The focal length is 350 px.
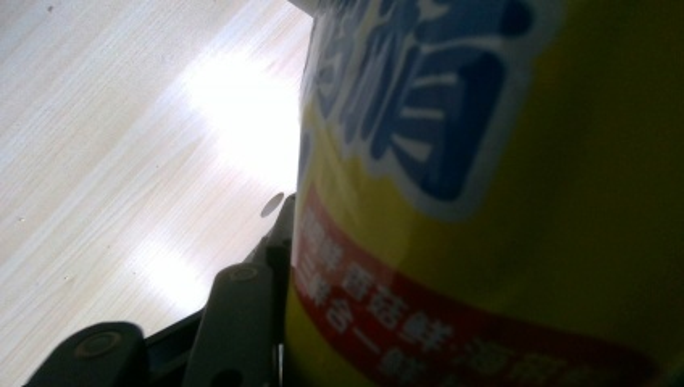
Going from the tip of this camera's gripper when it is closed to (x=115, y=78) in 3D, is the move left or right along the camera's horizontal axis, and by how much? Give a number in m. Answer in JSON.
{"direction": "left", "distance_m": 0.137}

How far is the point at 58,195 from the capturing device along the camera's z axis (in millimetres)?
232

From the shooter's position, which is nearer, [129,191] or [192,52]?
[192,52]

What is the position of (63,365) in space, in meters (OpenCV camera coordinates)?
(-0.049, 0.031, 0.062)

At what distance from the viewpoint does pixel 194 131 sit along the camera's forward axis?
0.285 metres

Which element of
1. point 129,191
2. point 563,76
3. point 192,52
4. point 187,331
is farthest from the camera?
point 129,191

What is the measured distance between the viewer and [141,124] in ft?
0.779

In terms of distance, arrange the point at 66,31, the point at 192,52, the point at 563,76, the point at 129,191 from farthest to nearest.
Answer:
the point at 129,191
the point at 192,52
the point at 66,31
the point at 563,76

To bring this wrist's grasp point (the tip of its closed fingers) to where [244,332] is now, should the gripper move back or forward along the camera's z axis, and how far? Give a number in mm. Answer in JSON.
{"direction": "back", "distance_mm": 45}

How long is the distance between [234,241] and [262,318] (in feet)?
1.255

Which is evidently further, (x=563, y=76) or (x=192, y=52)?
(x=192, y=52)

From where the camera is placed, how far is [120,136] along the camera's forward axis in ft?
0.759

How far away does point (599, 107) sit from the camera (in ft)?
0.152

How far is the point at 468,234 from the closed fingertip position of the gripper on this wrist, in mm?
60

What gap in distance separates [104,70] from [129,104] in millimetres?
31

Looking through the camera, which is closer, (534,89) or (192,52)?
(534,89)

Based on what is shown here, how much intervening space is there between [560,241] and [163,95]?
248 mm

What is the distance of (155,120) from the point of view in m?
0.244

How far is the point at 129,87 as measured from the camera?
0.209 meters

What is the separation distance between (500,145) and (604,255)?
22mm

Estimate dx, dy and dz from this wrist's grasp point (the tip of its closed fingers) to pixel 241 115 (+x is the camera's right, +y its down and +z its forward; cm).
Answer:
(-9.9, -7.7, 20.5)

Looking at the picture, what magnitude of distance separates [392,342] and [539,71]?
0.155 feet

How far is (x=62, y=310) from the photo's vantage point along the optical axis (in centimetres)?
30.4

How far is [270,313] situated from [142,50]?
190 mm

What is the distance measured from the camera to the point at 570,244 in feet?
0.165

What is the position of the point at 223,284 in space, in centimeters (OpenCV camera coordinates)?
(-2.7, 2.1, 8.1)

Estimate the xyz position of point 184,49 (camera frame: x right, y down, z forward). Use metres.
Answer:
(-0.097, -0.090, 0.217)
